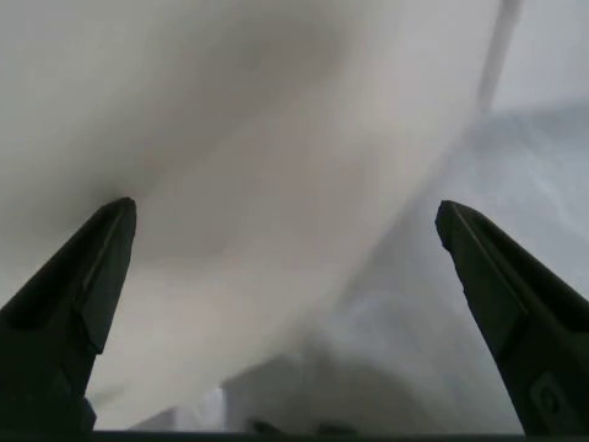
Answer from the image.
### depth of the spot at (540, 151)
24.1 in

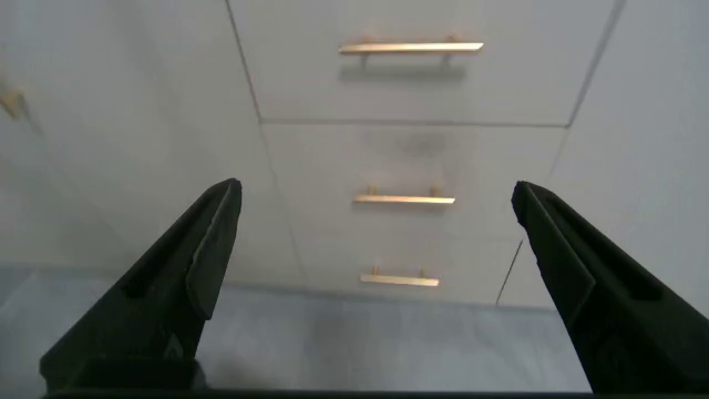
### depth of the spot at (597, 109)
16.1 in

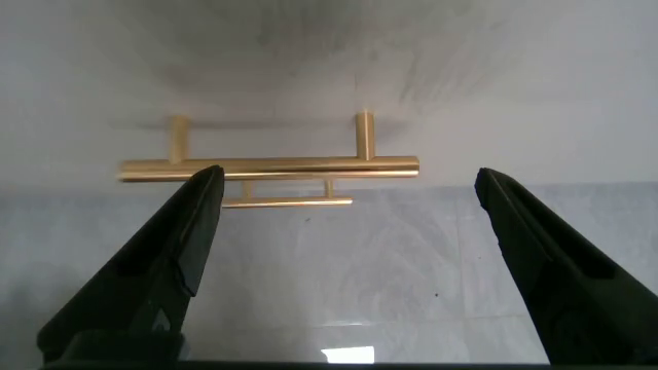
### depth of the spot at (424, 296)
22.7 in

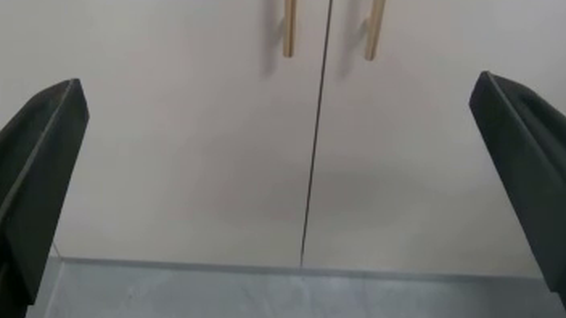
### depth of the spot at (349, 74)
21.5 in

